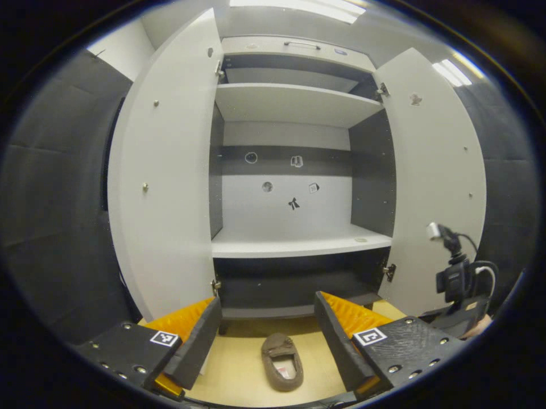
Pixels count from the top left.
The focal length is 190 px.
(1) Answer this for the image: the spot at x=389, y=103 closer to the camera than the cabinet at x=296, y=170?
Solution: Yes
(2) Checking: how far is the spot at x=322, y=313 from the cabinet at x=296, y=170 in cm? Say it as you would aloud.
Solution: Fifty-three centimetres
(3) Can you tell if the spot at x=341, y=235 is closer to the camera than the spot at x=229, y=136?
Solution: Yes
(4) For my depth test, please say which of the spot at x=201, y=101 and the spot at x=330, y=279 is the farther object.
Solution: The spot at x=330, y=279
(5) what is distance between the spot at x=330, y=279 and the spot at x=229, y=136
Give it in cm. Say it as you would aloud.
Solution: Sixty-five centimetres
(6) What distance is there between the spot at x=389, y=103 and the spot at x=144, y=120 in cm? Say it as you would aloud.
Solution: Fifty-seven centimetres
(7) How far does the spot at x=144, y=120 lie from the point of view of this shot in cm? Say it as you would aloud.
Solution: Thirteen centimetres
